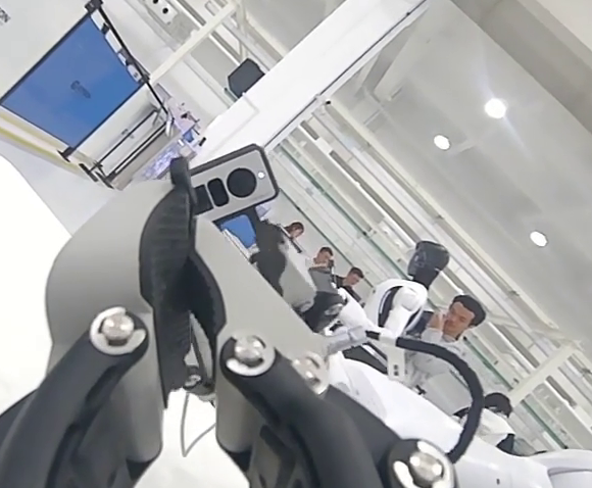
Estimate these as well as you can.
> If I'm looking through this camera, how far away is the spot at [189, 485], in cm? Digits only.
44.2
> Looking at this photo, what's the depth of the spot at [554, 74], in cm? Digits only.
459.8
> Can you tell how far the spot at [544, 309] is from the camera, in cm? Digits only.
609.0
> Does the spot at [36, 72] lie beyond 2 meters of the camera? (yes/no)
yes
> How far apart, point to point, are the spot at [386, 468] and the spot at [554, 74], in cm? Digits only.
523.3
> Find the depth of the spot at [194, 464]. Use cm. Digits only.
48.0
